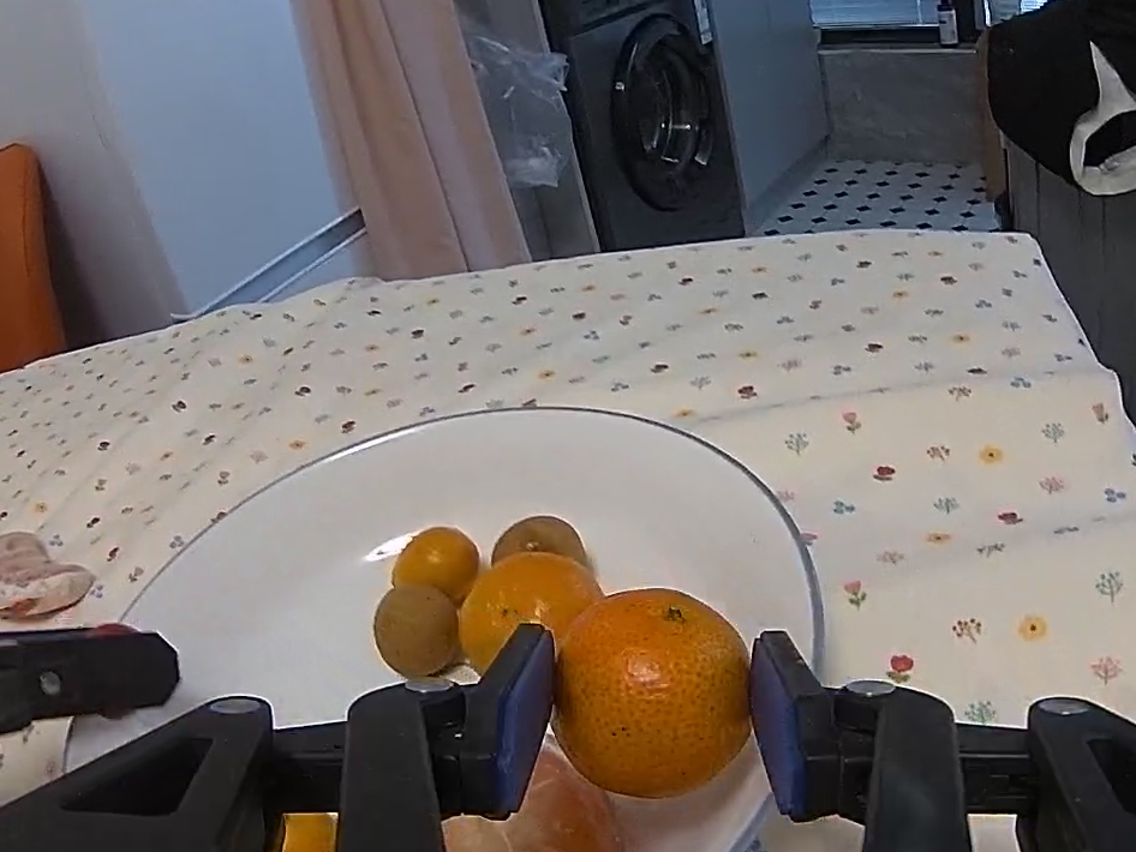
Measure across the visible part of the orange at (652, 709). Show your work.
Real size ≈ 3.2 cm
Endpoints: (652, 589), (652, 797)
Size in the image = 797 − 589 = 208 px
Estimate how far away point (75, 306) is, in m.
1.07
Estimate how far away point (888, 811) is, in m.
0.07
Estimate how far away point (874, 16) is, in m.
2.45
